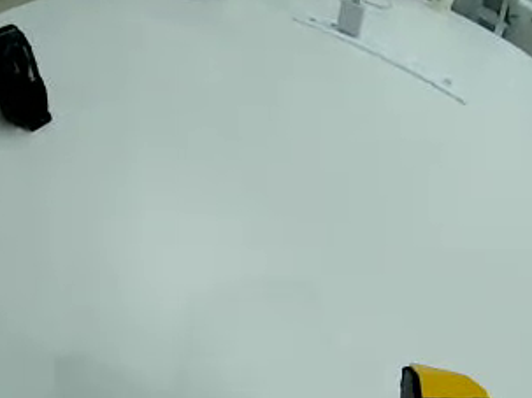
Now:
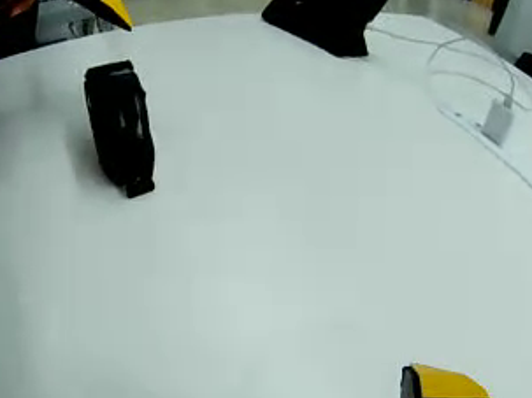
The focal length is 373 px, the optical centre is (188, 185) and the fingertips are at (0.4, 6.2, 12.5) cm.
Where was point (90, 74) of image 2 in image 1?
out of view
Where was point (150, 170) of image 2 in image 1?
[45, 104]
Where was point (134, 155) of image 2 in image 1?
[30, 95]
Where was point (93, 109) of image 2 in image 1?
out of view
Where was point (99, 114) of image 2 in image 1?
out of view
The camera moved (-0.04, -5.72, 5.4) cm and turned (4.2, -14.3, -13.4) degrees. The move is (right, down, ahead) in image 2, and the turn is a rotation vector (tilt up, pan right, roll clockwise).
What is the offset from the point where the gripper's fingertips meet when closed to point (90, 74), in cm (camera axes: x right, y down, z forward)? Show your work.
Same point in image 1: out of view, so can't triangulate
Depth ≈ 29.8 cm
Right of the camera ≈ -8.3 cm
Down from the camera ≈ -9.4 cm
Offset = (right, down, depth) − fingertips = (-8.3, -9.4, 29.8) − (0.4, 6.2, 12.5) = (-8.7, -15.6, 17.3) cm
Is that point where the fingertips would close? no
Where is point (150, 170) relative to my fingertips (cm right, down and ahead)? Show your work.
Same point in image 1: (45, 104)
Lens distortion: too large to triangulate
Depth ≈ 30.4 cm
Right of the camera = (x − centre x) × depth / focal length = (150 − 188) × 30.4 / 373 = -3.1 cm
Down from the camera = (y − centre y) × depth / focal length = (170 − 185) × 30.4 / 373 = -1.2 cm
Offset = (right, down, depth) − fingertips = (-3.1, -1.2, 30.4) − (0.4, 6.2, 12.5) = (-3.5, -7.4, 17.9) cm
Is that point where the fingertips would close? no
